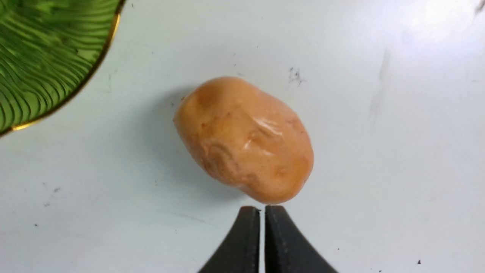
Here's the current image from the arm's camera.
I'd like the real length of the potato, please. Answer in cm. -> 9.9
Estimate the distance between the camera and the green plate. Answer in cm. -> 23.8
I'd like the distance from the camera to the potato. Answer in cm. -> 20.7
